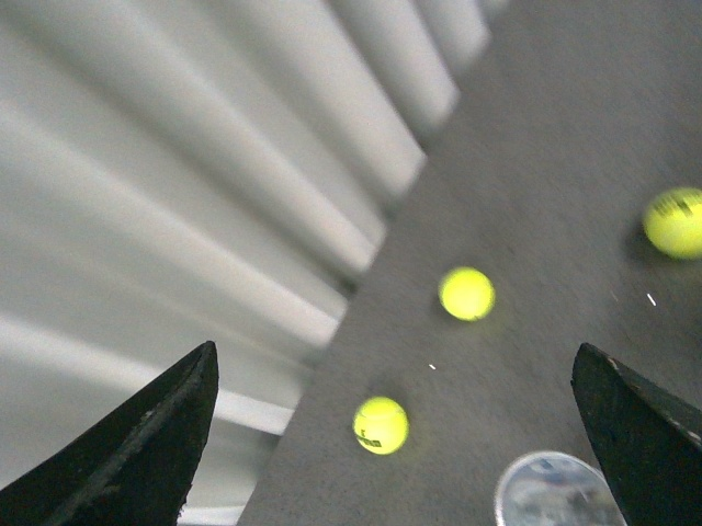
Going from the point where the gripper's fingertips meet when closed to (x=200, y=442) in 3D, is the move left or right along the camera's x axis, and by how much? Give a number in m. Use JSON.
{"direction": "left", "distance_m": 0.040}

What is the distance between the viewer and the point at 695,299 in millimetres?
438

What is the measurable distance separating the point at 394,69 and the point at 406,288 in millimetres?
335

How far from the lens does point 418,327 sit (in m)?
0.620

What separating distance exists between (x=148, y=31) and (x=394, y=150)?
0.376 m

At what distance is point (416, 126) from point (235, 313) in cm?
42.9

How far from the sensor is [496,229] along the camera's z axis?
0.608 m

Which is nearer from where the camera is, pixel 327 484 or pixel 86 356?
pixel 86 356

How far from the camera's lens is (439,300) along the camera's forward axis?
618 millimetres

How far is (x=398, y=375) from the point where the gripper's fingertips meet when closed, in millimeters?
522

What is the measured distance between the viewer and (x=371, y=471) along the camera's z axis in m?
0.567

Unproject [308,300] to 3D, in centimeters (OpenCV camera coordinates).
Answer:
(-6.4, 4.8, 67.3)

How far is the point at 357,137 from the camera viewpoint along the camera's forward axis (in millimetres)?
643

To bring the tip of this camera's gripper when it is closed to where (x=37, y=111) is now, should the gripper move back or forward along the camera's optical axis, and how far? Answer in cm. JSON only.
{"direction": "forward", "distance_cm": 28.6}

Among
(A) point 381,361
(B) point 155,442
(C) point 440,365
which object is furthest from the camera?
(A) point 381,361

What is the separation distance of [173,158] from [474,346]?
1.409ft

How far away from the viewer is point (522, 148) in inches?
25.21

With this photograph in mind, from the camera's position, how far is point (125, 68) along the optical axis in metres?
0.427

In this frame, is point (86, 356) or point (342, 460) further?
point (342, 460)

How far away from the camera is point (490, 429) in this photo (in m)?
0.505

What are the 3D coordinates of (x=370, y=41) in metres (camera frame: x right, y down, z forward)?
(0.028, -0.329, 0.626)

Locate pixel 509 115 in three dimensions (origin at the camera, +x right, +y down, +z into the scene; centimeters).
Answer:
(24.9, -24.1, 68.1)

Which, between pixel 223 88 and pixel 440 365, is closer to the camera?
pixel 223 88

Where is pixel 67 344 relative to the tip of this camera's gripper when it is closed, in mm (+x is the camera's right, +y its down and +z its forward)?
(-296, 55, 339)

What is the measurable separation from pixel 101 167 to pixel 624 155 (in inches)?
23.85

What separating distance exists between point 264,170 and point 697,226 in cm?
47.3

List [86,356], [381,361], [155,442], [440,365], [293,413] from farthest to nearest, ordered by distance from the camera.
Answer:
[293,413] → [381,361] → [440,365] → [86,356] → [155,442]
